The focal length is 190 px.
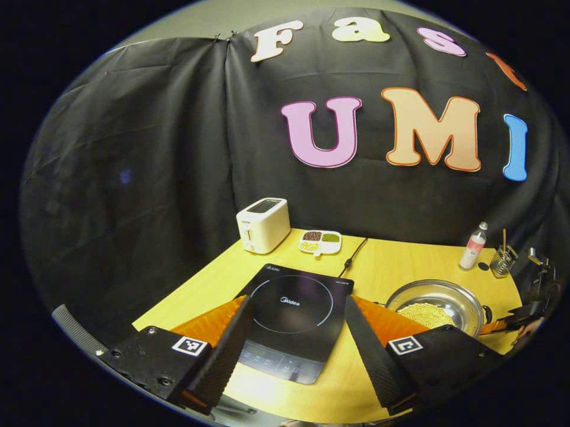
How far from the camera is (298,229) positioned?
82.1cm

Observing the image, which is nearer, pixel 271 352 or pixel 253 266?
pixel 271 352

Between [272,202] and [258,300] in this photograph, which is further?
[272,202]

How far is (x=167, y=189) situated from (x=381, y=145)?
811 millimetres

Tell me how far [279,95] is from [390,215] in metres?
0.681

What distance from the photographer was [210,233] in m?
0.880

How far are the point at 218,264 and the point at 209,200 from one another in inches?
14.63

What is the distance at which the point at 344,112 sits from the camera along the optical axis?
1.742 feet

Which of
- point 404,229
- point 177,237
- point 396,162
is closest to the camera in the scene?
point 396,162

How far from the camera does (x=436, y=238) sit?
552 millimetres

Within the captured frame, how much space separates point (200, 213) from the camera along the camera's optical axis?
2.692 feet

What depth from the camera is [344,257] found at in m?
0.599

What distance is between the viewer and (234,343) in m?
0.088

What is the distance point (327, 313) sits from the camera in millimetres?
345

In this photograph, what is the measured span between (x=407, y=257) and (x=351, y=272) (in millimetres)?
218

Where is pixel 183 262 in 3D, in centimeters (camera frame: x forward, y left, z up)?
(75.6, 47.1, -24.9)

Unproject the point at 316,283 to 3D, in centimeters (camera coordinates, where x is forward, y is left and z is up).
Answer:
(44.0, -7.6, -19.8)
